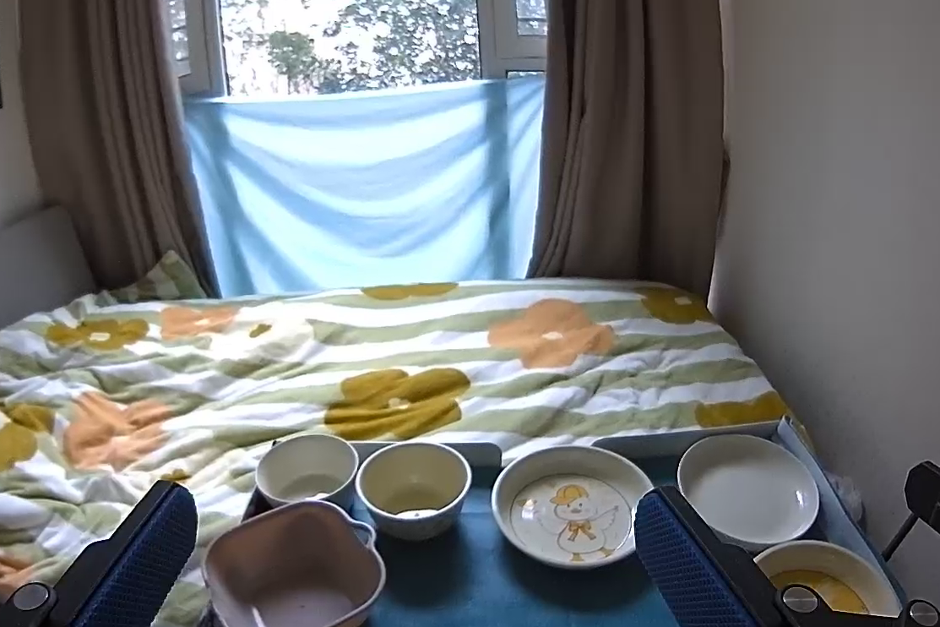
In image terms, the vertical direction the pink square bowl at pixel 290,587 must move to reach the white bowl at pixel 307,472 is up.
The white bowl at pixel 307,472 is placed, relative to the duck-print deep plate at pixel 572,508, to the left in this shot.
Since the plain white plate at pixel 747,490 won't move, the duck-print deep plate at pixel 572,508 must go to the right in the image to meet it.
Moving the plain white plate at pixel 747,490 over to the pink square bowl at pixel 290,587 requires a horizontal shift in the frame to the left.
